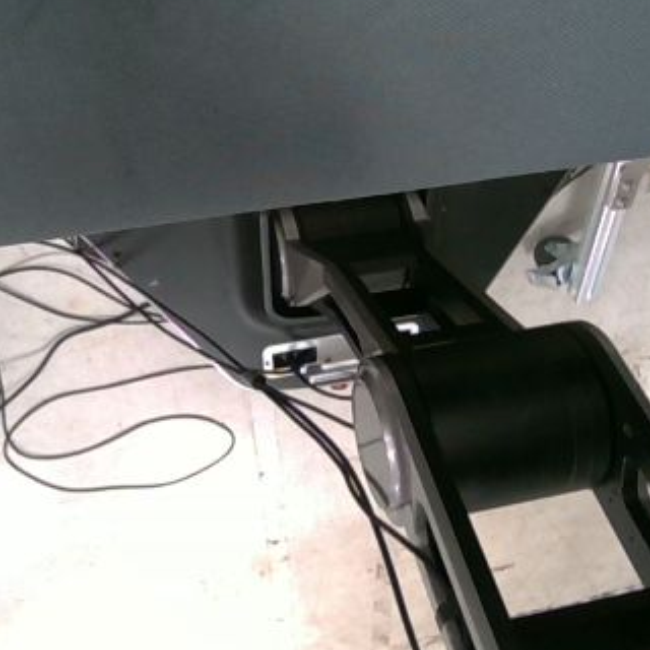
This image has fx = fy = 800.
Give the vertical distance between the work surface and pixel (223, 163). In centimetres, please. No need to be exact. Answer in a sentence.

Relative to the work surface, the height of pixel (223, 163) is 0 cm.

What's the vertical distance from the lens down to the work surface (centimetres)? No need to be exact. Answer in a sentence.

The lens's height over the work surface is 19 cm.

